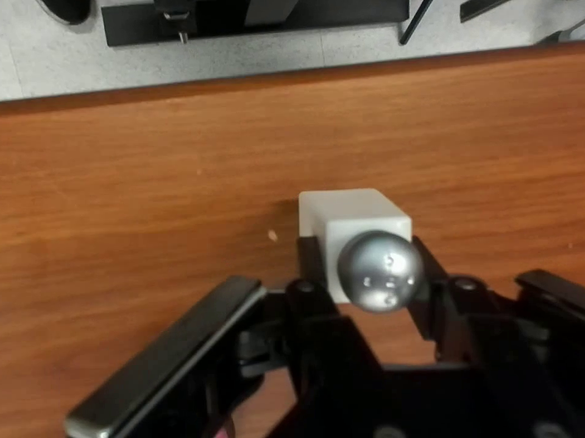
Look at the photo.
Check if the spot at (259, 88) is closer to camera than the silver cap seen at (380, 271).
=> no
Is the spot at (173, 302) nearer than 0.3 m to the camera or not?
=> yes
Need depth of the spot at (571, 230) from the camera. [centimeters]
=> 25.0 cm
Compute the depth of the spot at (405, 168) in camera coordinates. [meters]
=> 0.229 m
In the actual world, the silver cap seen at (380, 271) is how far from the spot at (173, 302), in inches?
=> 4.9 in
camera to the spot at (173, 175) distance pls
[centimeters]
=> 21.4 cm
